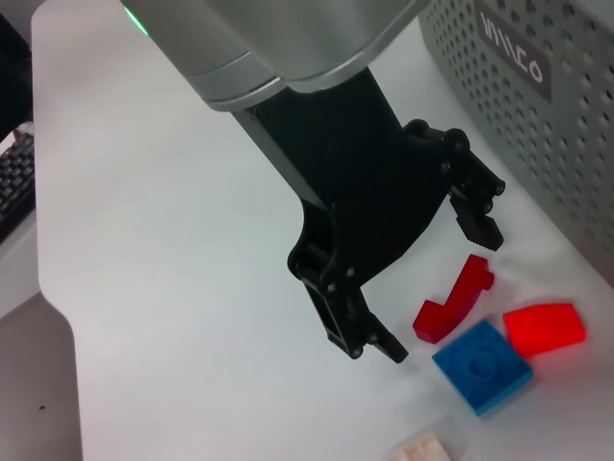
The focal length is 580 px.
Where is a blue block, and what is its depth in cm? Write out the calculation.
Position in the image: (481, 364)
Edges: (456, 387), (509, 346)
Size in the image = sqrt((509 - 456)**2 + (387 - 346)**2) = 67 px
Physical size ~ 3.0 cm
Distance = focal length * physical size / size in the image = 580 * 3.0 / 67 = 26.0 cm
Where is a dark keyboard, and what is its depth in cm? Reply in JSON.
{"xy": [17, 197], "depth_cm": 78.1}
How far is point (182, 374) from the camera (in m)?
0.327
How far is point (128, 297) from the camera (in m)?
0.372
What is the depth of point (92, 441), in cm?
32.4
